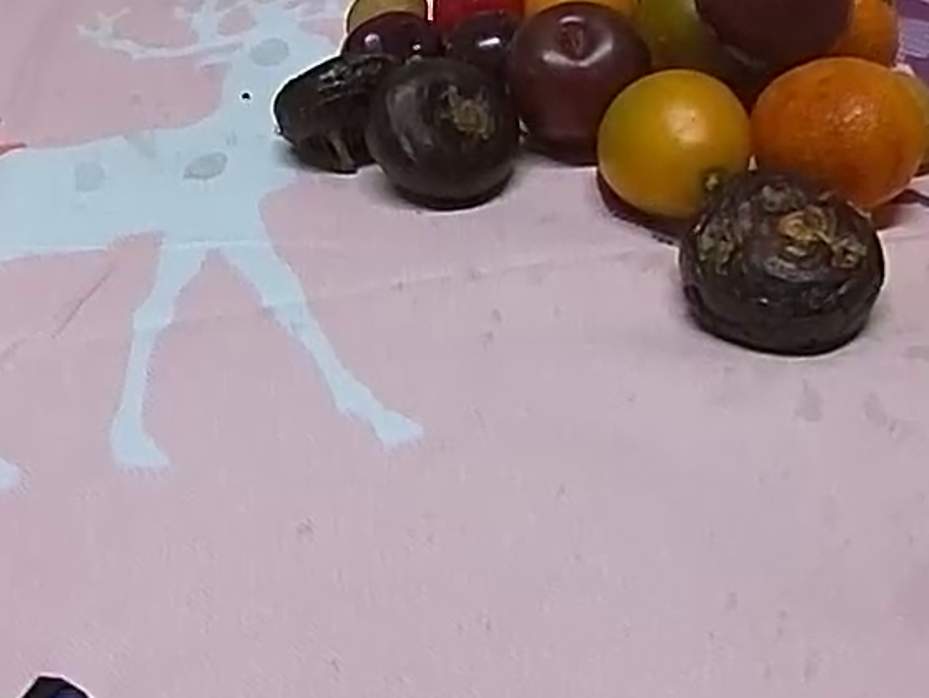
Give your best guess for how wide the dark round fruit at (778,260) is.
Approx. 0.042 metres
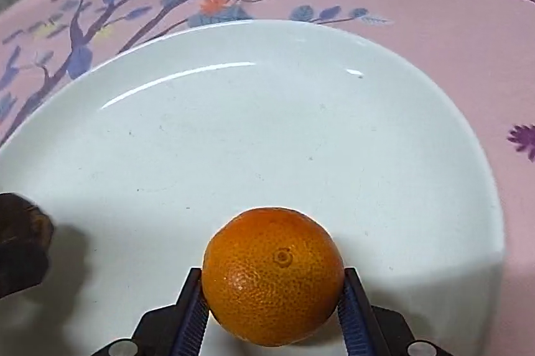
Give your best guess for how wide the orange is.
Approx. 0.041 metres
